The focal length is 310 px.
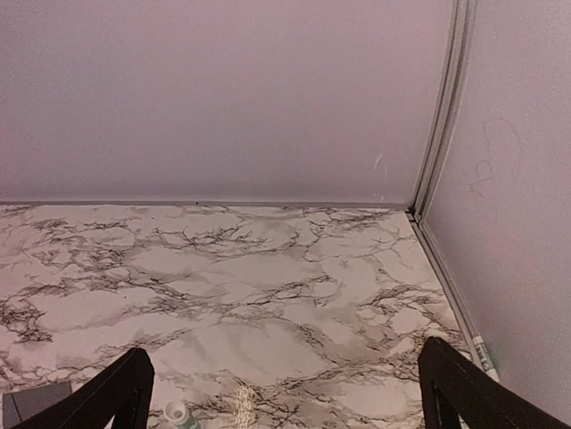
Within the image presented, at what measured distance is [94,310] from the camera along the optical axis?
36.2cm

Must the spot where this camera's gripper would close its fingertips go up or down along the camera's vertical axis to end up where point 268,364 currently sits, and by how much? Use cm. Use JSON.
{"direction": "down", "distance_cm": 12.1}

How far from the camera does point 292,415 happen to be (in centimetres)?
27.2

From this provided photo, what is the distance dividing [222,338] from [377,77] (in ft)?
1.54

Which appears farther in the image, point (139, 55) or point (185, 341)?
point (139, 55)

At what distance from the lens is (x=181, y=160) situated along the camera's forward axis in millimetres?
561

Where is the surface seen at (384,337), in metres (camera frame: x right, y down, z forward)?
(0.133, 0.157, 0.350)

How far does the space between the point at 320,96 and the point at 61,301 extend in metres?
0.53

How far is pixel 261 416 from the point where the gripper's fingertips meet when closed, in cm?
23.8

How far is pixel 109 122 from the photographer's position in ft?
1.67

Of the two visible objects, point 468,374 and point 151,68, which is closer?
point 468,374

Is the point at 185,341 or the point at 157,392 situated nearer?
the point at 157,392

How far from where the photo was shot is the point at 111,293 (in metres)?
0.39

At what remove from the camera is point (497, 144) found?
371 millimetres

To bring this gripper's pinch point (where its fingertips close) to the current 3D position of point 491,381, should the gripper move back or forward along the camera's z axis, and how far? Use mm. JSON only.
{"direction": "back", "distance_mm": 33}

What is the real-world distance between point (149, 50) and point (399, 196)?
556 millimetres

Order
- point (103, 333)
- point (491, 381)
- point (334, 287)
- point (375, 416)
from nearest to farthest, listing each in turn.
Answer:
1. point (491, 381)
2. point (375, 416)
3. point (103, 333)
4. point (334, 287)

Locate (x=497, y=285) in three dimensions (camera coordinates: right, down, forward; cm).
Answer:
(31.9, 10.7, 36.1)

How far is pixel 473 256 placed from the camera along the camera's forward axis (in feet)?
1.41

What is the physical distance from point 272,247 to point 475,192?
13.67 inches

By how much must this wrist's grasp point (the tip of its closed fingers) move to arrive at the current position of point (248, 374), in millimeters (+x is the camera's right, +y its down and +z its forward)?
(-34, 129, 216)

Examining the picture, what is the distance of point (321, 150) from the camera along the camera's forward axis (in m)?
0.56

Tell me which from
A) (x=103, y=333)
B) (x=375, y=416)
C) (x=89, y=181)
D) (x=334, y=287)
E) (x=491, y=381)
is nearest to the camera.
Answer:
(x=491, y=381)

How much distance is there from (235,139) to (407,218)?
0.36m

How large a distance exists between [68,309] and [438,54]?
28.52 inches

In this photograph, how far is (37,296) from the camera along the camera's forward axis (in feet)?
1.20

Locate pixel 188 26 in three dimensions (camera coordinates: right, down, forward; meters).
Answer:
(-0.146, -0.301, 0.424)
